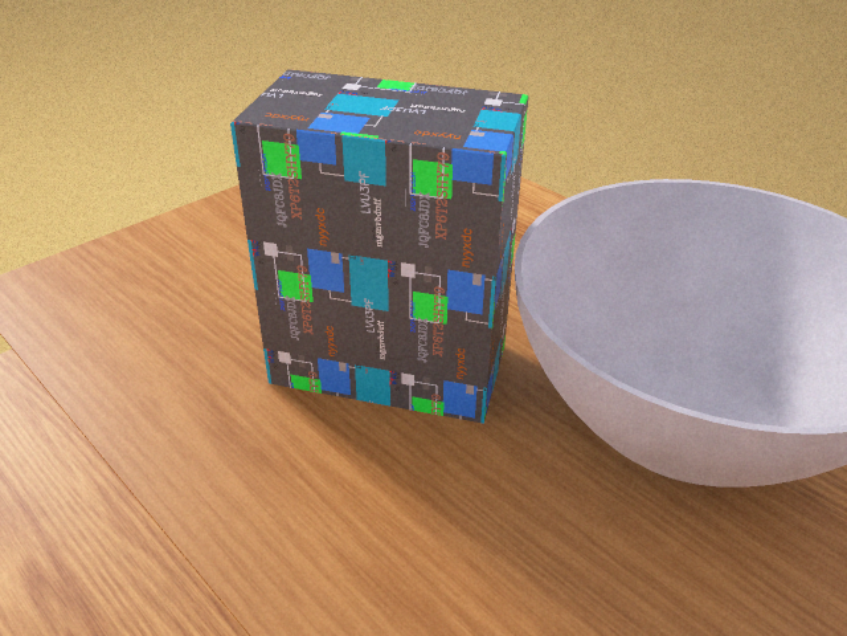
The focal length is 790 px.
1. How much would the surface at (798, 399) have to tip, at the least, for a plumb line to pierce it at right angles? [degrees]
~47°
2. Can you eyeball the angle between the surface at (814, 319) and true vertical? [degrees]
~33°
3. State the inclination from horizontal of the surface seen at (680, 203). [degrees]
~77°
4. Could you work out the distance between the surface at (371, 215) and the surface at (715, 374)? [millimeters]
~271 millimetres
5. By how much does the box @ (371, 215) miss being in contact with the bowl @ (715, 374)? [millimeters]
~6 millimetres
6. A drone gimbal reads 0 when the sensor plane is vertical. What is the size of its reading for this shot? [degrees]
~38°
